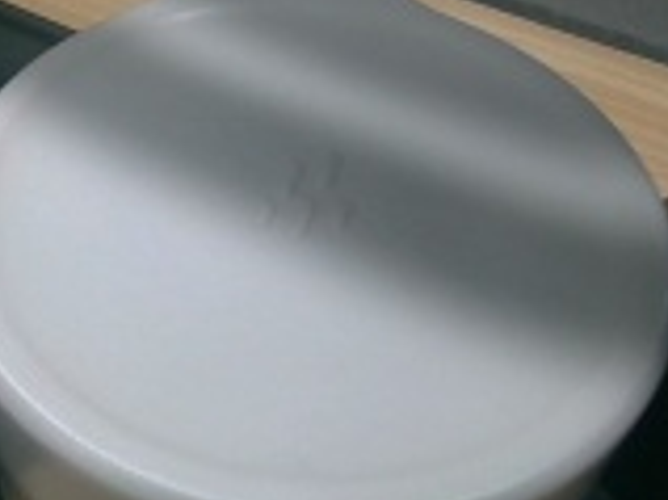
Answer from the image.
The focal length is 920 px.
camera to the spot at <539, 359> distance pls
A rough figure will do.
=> 0.07 m.
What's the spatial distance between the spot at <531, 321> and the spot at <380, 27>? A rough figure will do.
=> 0.03 m.
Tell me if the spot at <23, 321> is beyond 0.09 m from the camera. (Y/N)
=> N.
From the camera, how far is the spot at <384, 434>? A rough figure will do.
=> 0.06 m.
